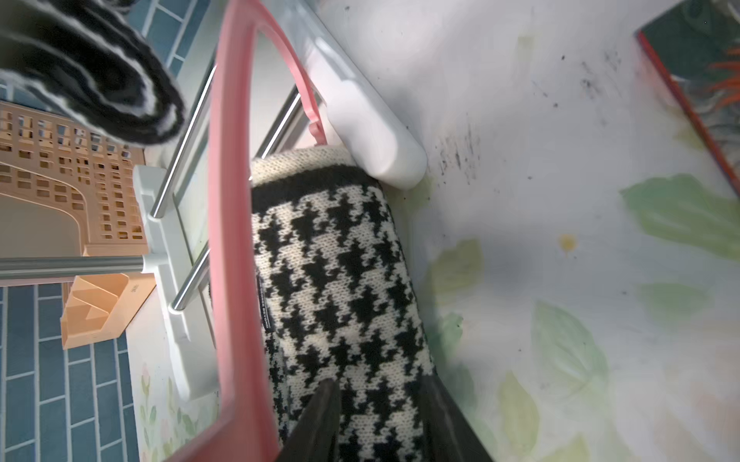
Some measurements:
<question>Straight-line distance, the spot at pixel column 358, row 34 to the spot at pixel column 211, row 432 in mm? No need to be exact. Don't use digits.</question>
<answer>Two hundred seventy millimetres.</answer>
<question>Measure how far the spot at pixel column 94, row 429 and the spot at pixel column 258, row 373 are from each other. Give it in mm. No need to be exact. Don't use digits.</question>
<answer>Eight hundred fifty millimetres.</answer>
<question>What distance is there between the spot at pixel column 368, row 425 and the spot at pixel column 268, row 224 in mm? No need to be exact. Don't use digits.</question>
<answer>One hundred sixteen millimetres.</answer>
